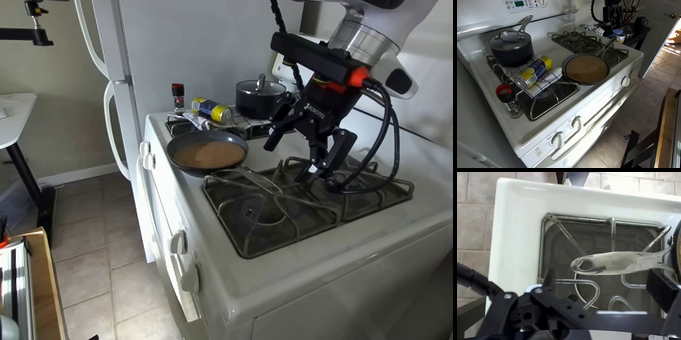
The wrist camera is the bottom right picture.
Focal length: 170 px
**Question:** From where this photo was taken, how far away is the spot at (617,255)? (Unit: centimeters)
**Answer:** About 21 centimeters from the camera.

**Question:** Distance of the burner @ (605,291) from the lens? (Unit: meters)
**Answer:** Approximately 0.29 meters.

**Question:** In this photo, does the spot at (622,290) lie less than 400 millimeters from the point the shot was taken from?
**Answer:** Yes.

